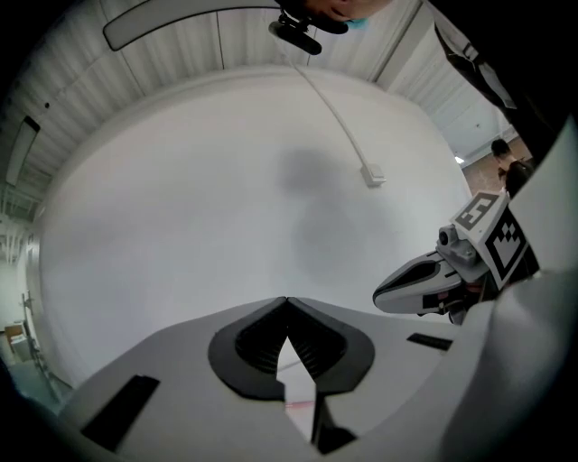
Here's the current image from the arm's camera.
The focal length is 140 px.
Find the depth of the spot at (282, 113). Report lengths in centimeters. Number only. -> 52.6
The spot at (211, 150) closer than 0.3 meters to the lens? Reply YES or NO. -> NO.
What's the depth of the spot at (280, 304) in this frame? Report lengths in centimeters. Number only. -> 9.6
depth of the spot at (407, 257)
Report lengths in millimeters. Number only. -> 484
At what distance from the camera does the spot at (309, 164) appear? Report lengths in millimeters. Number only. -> 483
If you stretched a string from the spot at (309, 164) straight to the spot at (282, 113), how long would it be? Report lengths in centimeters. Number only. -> 32.5
